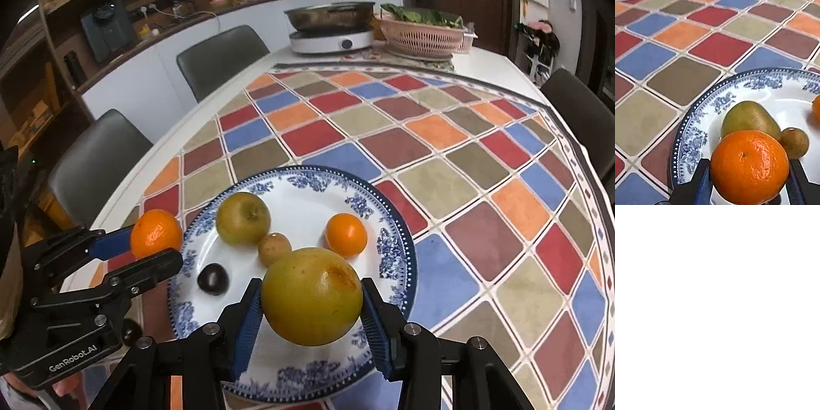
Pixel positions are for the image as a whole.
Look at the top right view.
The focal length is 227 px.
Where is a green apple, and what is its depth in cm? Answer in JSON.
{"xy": [747, 116], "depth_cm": 17.2}
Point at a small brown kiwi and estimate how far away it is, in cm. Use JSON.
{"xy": [796, 140], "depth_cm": 18.6}
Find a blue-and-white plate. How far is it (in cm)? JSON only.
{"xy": [691, 137], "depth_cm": 19.6}
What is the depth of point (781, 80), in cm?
25.3
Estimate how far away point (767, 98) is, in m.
0.240
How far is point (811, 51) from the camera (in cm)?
31.7
